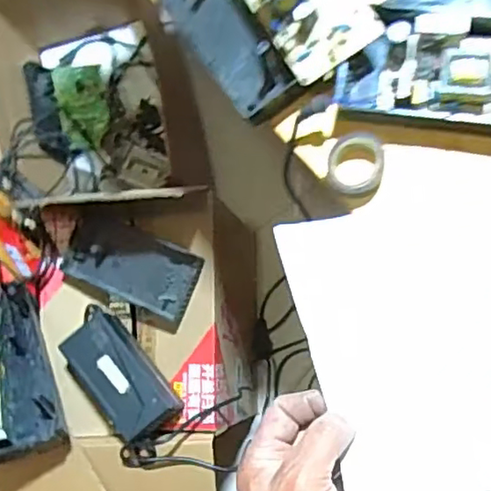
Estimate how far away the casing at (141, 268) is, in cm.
77.2
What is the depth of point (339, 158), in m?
0.458
